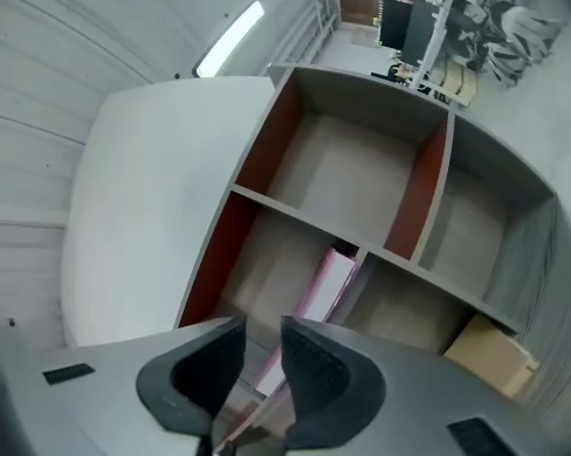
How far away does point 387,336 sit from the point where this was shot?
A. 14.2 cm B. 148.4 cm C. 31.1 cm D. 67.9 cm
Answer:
C.
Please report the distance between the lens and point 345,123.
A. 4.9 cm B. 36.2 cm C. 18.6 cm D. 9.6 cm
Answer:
B.
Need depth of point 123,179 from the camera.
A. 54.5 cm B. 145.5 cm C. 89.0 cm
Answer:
A.
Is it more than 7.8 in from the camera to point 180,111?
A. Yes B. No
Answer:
A.
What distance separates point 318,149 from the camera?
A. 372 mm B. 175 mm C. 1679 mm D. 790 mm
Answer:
A.
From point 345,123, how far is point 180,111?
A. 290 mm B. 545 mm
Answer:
B.
